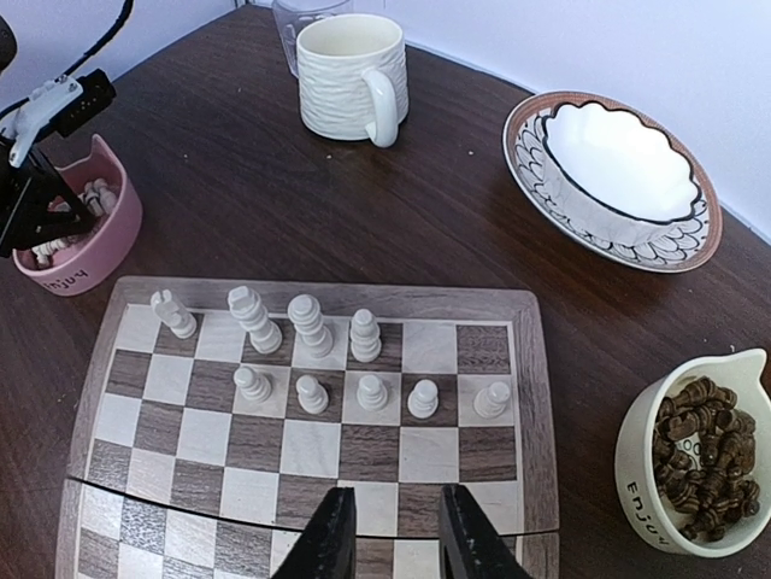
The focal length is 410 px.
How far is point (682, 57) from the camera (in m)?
0.277
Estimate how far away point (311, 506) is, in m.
0.183
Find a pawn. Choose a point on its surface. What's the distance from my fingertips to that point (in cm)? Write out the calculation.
Where the fingertips would meet: pixel (398, 505), depth ≈ 9.2 cm
Pawn: pixel (311, 395), depth ≈ 20.0 cm
Ahead = object depth − fingertip depth = 20.0 − 9.2 = 10.8 cm
Right of the fingertips ≈ -4.2 cm
Down from the fingertips ≈ 0.0 cm
Straight-line distance = √(ahead² + right² + down²) = √(10.8² + (-4.2)² + 0.0²) = 11.6 cm
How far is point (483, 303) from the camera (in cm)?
24.1
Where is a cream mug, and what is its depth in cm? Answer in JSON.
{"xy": [352, 63], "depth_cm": 28.0}
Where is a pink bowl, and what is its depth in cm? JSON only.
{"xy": [84, 264], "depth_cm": 25.0}
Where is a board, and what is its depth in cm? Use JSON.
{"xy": [170, 439], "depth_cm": 19.6}
